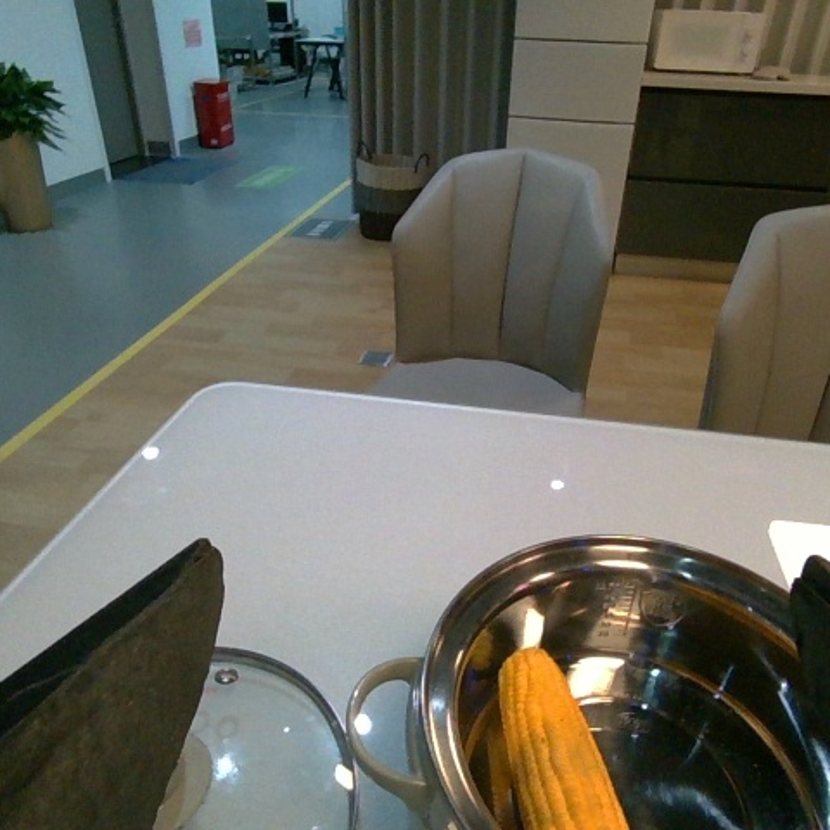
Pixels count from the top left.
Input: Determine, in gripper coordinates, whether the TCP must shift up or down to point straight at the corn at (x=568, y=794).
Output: It's down.
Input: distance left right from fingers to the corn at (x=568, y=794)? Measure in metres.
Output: Close to 0.049 m right.
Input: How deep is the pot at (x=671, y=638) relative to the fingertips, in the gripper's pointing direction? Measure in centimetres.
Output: Around 21.8 cm to go.
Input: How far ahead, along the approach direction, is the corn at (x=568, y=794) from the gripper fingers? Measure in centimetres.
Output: Looks like 10.8 cm.
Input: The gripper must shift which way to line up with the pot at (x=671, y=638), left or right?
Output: Right for the pot at (x=671, y=638).
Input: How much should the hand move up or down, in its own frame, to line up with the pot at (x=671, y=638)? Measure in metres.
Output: Shift 0.250 m down.
